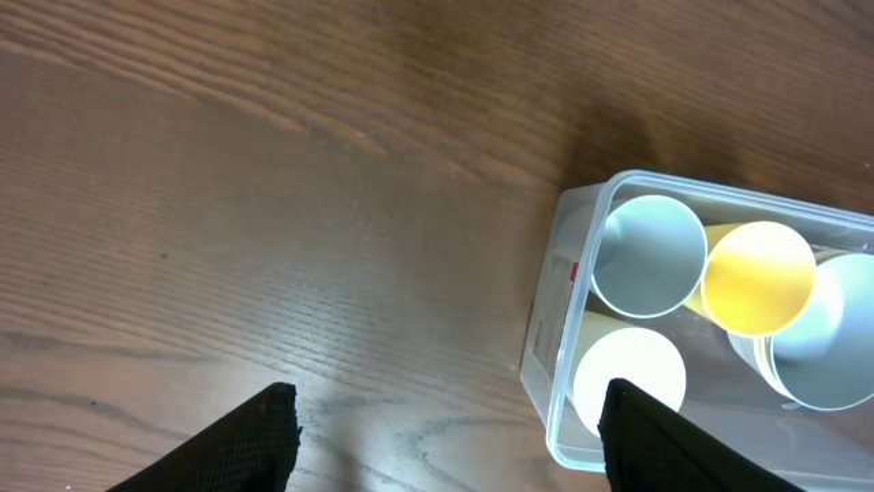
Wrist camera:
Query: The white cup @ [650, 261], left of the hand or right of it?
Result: right
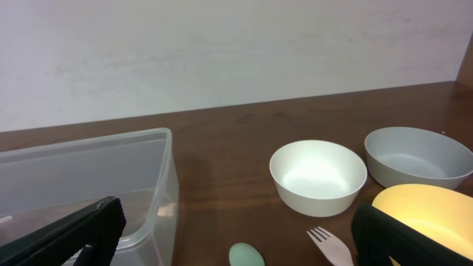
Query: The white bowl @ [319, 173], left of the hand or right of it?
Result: right
